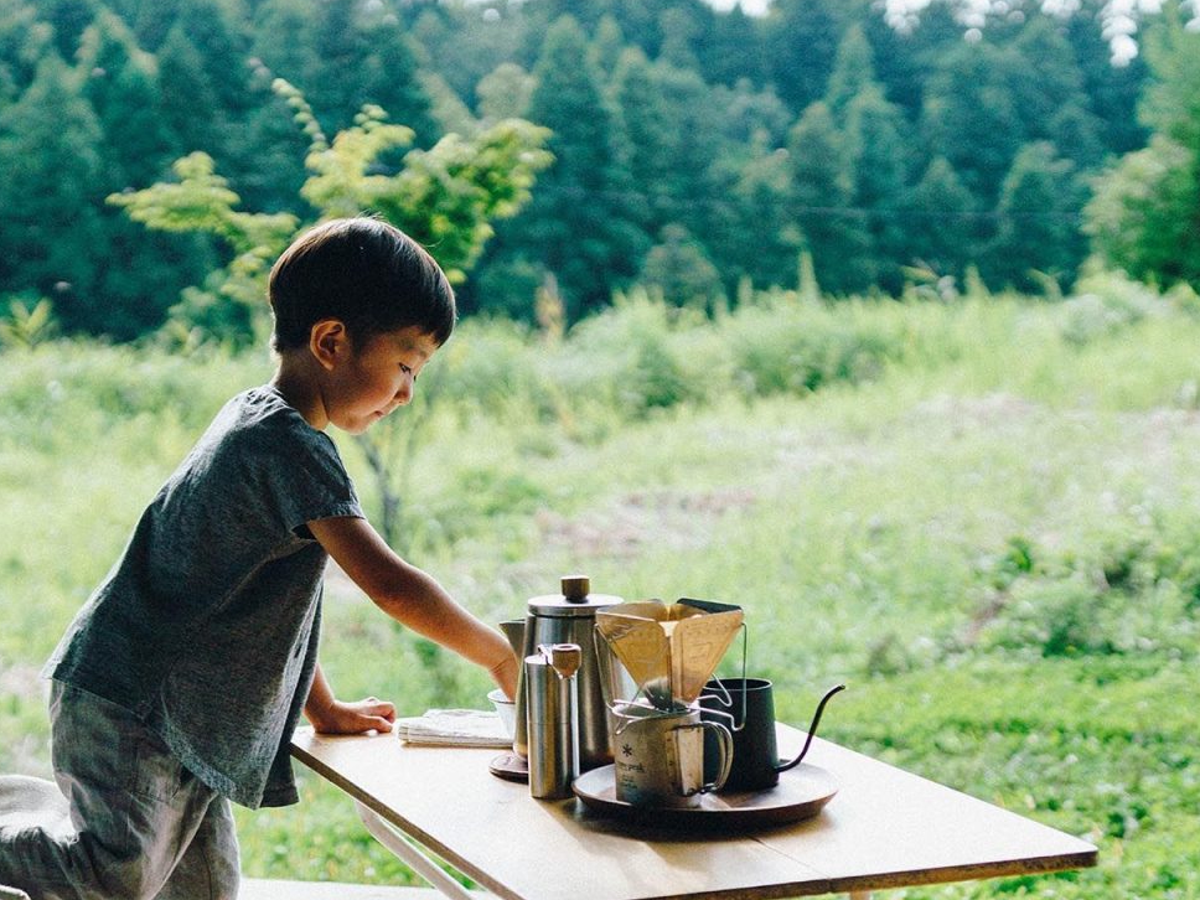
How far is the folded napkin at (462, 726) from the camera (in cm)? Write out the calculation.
Opposite edges: (395, 724), (514, 731)
Physical span ≈ 15.2 cm
Span in pixels = sqrt((514 - 395)^2 + (731 - 724)^2) = 119 px
Focal length ≈ 1990 px
Depth = focal length * physical span / span in pixels = 1990 * 15.2 / 119 = 254.2 cm
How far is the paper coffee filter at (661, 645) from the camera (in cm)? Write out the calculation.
Opposite edges: (595, 626), (742, 626)
Physical span ≈ 16.2 cm
Span in pixels = 742 - 595 = 147 px
Depth = focal length * physical span / span in pixels = 1990 * 16.2 / 147 = 219.3 cm
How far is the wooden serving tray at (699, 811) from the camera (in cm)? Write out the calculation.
Opposite edges: (574, 796), (832, 798)
Physical span ≈ 26.6 cm
Span in pixels = sqrt((832 - 574)^2 + (798 - 796)^2) = 258 px
Depth = focal length * physical span / span in pixels = 1990 * 26.6 / 258 = 205.2 cm
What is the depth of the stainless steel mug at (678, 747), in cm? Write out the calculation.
Opposite edges: (613, 751), (734, 751)
Physical span ≈ 12.6 cm
Span in pixels = 734 - 613 = 121 px
Depth = focal length * physical span / span in pixels = 1990 * 12.6 / 121 = 207.2 cm
